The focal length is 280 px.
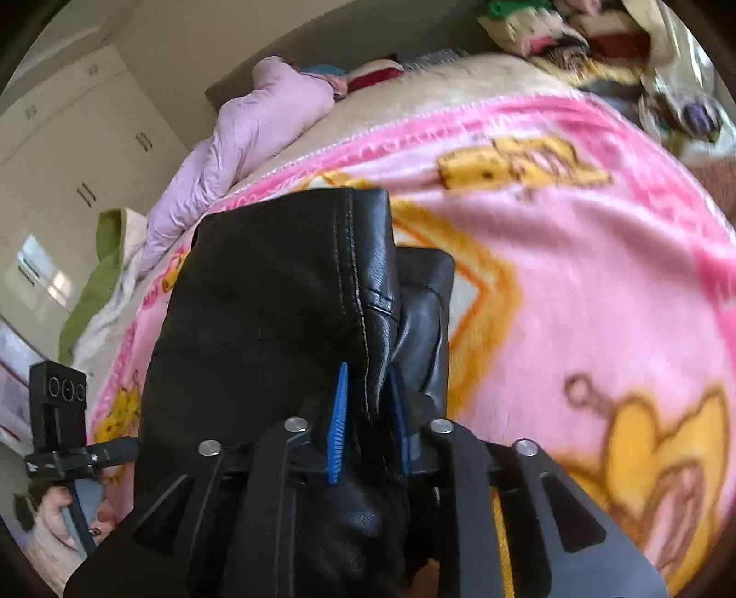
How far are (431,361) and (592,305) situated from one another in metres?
0.118

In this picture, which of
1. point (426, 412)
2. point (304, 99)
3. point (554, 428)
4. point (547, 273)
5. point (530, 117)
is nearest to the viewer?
point (426, 412)

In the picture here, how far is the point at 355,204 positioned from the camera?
15.3 cm

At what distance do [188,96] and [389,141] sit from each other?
2522 millimetres

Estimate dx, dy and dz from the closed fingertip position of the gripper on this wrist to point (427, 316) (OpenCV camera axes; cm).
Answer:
(3.0, -2.9, 1.2)

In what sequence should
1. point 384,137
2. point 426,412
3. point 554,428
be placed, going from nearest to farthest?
point 426,412, point 554,428, point 384,137

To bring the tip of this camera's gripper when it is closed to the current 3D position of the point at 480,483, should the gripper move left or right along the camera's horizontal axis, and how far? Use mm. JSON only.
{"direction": "right", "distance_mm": 26}

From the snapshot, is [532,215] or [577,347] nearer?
[577,347]

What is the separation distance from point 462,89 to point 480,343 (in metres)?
0.768

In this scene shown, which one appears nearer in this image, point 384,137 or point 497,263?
point 497,263

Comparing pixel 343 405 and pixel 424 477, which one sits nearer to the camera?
pixel 424 477

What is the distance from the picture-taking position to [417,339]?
133mm

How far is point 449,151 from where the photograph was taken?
0.338m

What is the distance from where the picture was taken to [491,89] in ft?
1.699

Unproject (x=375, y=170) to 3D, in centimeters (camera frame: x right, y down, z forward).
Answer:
(1.3, -18.7, 37.3)

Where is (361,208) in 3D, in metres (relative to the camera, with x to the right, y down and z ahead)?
(-0.003, -0.052, 0.152)

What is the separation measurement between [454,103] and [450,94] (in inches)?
4.96

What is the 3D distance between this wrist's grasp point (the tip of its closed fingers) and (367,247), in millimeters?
65

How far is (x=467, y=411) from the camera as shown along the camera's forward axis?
0.144 metres

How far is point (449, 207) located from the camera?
0.250 meters

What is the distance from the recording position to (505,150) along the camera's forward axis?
0.288 m

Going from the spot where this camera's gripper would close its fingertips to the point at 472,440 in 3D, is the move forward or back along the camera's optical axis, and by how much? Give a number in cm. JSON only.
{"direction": "back", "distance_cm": 6.0}

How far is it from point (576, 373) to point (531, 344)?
3.4 centimetres

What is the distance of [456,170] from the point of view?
29.0cm

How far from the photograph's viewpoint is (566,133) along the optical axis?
0.269m

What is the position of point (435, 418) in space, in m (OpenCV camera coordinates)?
(0.022, 0.037, 0.082)

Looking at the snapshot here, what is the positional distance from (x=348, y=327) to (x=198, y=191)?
0.918 meters
